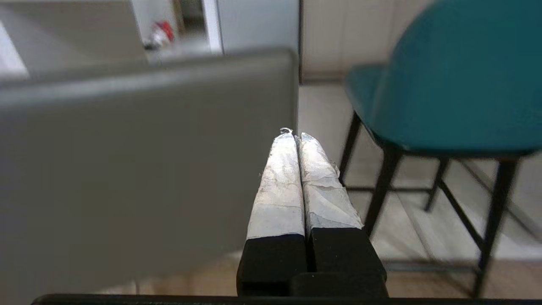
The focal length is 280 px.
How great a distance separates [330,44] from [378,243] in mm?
1796

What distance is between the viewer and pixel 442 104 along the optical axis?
1.533ft

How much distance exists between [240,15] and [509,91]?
1.955m

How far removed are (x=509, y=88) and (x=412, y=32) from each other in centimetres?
18.2

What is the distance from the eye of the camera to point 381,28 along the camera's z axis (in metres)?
2.191

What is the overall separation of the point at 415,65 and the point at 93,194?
47.9cm

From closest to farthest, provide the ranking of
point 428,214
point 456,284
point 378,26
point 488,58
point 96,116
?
1. point 96,116
2. point 488,58
3. point 456,284
4. point 428,214
5. point 378,26

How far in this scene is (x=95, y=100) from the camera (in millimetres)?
212

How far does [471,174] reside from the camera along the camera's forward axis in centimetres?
132.5

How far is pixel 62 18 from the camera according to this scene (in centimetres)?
73.3

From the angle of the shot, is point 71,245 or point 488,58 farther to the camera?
point 488,58

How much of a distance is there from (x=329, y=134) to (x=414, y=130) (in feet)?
3.865

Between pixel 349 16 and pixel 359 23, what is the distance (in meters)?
0.095

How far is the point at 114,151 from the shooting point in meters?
0.238

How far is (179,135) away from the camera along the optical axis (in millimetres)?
249

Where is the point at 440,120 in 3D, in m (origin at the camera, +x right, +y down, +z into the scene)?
(0.305, -0.063, 0.490)

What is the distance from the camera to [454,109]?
0.470m

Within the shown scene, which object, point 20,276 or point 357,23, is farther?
point 357,23

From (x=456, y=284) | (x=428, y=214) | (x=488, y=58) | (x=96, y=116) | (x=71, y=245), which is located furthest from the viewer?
(x=428, y=214)

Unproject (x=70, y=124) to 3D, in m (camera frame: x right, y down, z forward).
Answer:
(-0.158, -0.025, 0.216)

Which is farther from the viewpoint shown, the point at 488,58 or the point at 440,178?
the point at 440,178

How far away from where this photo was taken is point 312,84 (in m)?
2.457

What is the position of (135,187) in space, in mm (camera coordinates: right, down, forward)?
(-130, 30, 265)
